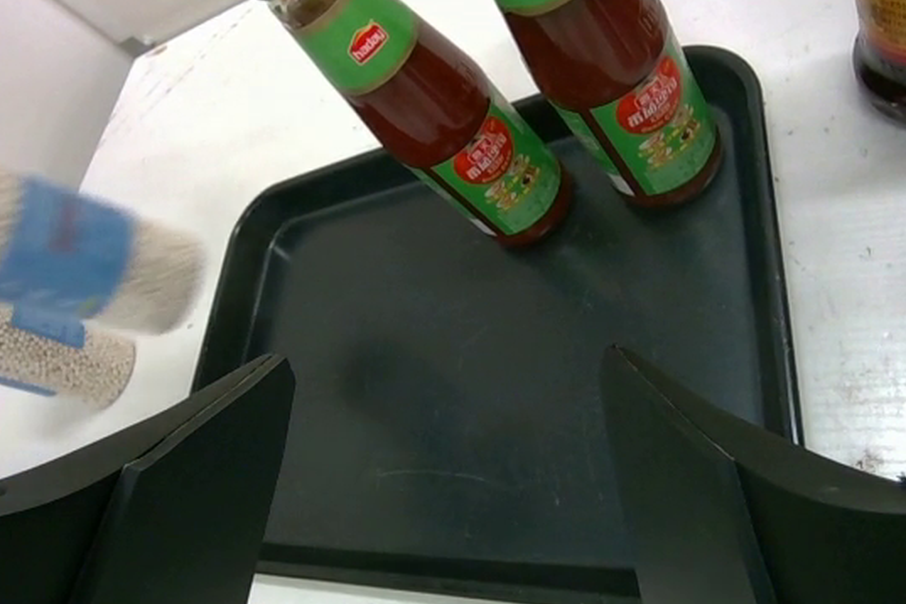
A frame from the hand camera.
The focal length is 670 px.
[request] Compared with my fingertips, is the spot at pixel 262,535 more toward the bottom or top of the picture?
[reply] bottom
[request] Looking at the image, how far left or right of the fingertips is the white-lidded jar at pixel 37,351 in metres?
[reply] 0.288 to the left
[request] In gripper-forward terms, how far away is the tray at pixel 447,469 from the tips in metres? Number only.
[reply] 0.052
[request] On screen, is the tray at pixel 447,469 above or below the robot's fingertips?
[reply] below
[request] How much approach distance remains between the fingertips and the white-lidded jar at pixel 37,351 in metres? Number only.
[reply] 0.173
